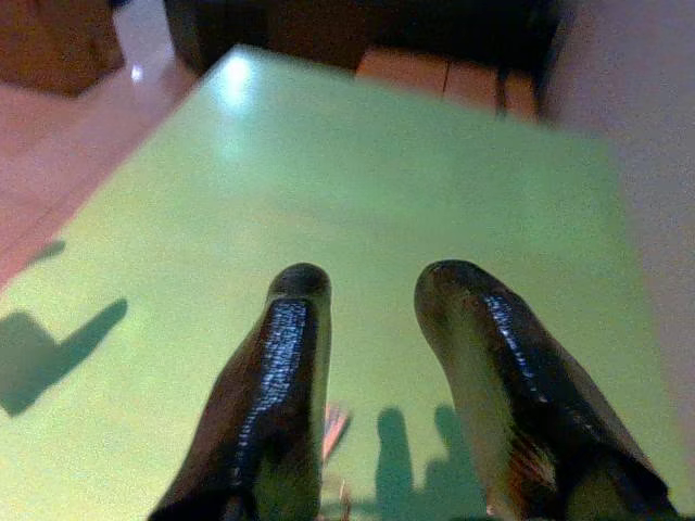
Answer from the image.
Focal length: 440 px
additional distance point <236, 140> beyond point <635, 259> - 6 cm.
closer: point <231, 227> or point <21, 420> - Point <21, 420>.
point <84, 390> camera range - 25 cm.
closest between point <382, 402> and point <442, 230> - Point <382, 402>.
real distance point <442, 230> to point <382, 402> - 16 cm.
